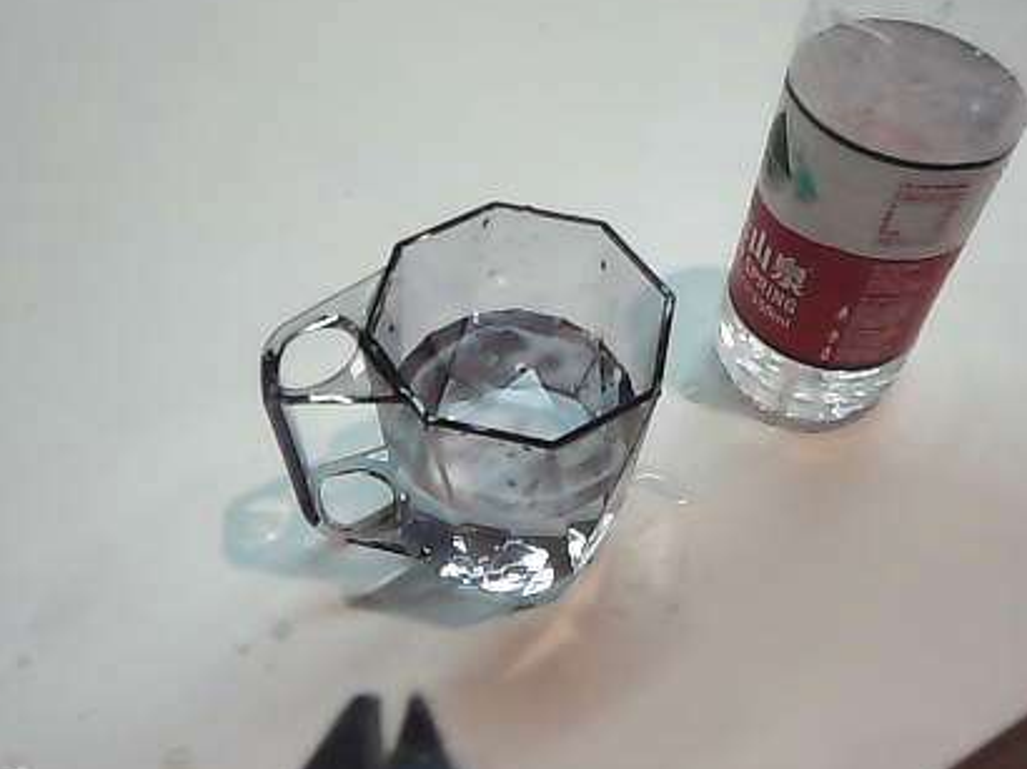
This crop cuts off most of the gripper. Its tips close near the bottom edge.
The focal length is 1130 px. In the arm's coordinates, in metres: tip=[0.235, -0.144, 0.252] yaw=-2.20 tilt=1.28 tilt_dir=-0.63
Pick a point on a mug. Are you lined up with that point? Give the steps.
Mug: at (507, 397)
Spot straight below the gripper: below the picture
Offset right in the picture ≈ 0.011 m
Offset up in the picture ≈ 0.189 m
Picture right, in the arm's axes = (cos(yaw), sin(yaw)) = (cos(-2.20), sin(-2.20)) = (-0.589, -0.808)
Picture up, in the arm's axes = (-sin(yaw), cos(yaw)) = (0.808, -0.589)
Move = offset right × picture right + offset up × picture up = 0.011 × (-0.589, -0.808) + 0.189 × (0.808, -0.589) = (0.146, -0.120) m
Goal = tip + move = (0.235, -0.144) + (0.146, -0.120) = (0.381, -0.264) m
Length of the move = √(0.146² + (-0.120)²) = 0.189 m
Lined up (within 0.02 m)? 0.189 ≥ 0.02, so no
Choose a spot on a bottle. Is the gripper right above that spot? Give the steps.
Bottle: at (908, 96)
Spot straight below the gripper: below the picture
Offset right in the picture ≈ 0.113 m
Offset up in the picture ≈ 0.206 m
Picture right, in the arm's axes = (cos(yaw), sin(yaw)) = (cos(-2.20), sin(-2.20)) = (-0.589, -0.808)
Picture up, in the arm's axes = (-sin(yaw), cos(yaw)) = (0.808, -0.589)
Move = offset right × picture right + offset up × picture up = 0.113 × (-0.589, -0.808) + 0.206 × (0.808, -0.589) = (0.100, -0.213) m
Goal = tip + move = (0.235, -0.144) + (0.100, -0.213) = (0.335, -0.357) m
Length of the move = √(0.100² + (-0.213)²) = 0.235 m
Lined up (within 0.02 m)? 0.235 ≥ 0.02, so no
